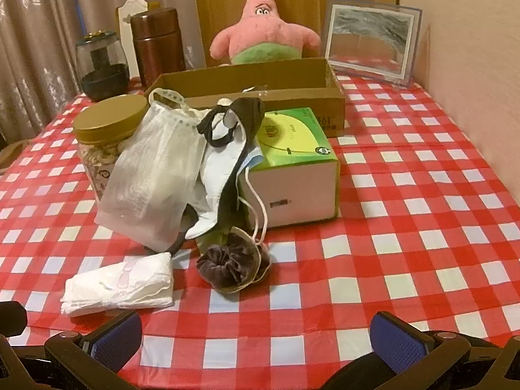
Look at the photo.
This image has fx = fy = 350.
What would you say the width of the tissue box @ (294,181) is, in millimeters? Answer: about 84 mm
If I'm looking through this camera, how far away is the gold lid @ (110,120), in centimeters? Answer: about 33.5 cm
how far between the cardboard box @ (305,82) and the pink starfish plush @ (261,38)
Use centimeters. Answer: about 13.5 cm
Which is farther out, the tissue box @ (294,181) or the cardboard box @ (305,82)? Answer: the cardboard box
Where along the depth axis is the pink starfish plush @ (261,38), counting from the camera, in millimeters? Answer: about 651 mm
